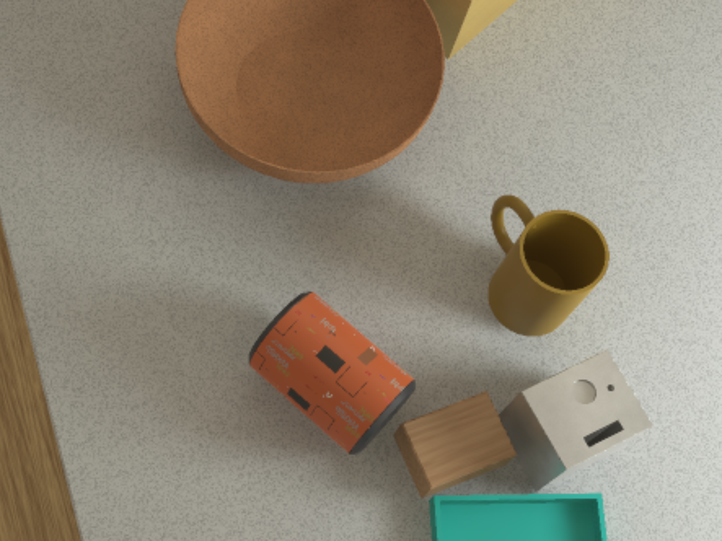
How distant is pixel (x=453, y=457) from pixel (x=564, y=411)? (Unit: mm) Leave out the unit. 88
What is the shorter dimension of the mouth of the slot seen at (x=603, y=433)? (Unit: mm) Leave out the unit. 8
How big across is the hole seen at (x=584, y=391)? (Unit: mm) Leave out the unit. 19
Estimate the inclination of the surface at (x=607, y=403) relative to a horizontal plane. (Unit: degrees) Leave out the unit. 0
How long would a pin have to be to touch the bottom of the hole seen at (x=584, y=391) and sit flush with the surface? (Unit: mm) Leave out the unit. 4
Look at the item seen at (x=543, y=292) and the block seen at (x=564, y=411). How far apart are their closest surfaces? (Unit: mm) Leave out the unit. 43
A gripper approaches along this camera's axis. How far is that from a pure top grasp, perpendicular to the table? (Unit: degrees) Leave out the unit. 24
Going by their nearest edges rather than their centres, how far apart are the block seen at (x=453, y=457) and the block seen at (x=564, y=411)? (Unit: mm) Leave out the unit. 8
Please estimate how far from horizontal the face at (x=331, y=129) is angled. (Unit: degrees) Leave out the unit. 0
